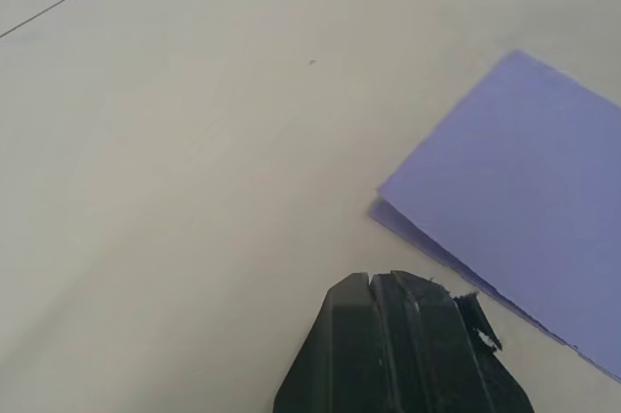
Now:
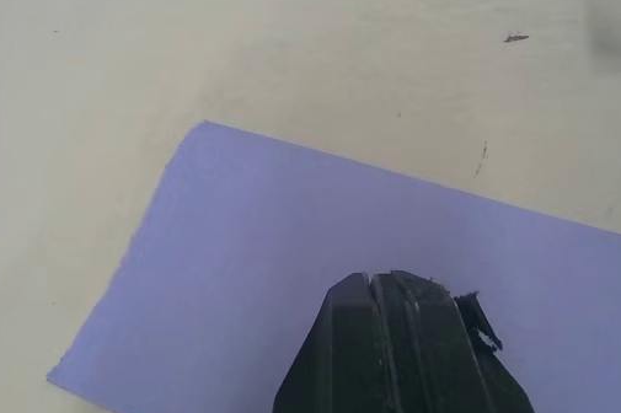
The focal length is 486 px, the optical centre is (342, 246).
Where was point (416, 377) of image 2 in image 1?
on the gripper
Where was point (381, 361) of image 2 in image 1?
on the gripper
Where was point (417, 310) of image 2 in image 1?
on the gripper
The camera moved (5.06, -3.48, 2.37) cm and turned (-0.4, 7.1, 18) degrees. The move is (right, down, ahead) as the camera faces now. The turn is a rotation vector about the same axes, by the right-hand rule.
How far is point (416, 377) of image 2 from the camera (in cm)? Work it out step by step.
In image 1: it moves with the camera, so can't triangulate
Depth by eye ≈ 6.2 cm
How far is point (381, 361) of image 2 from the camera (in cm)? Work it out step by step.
In image 1: it moves with the camera, so can't triangulate
Depth by eye ≈ 6.3 cm
